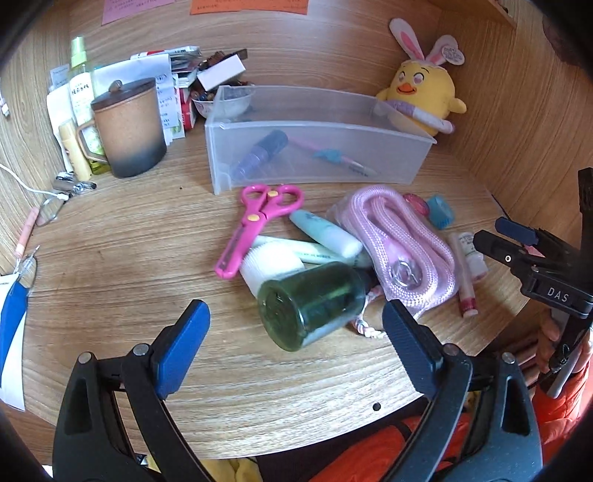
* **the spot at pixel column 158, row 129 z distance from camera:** 22.5 cm
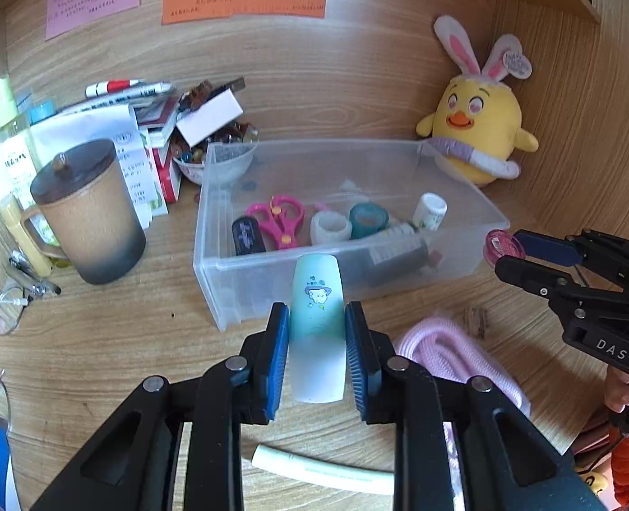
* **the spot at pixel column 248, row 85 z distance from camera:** 31.1 cm
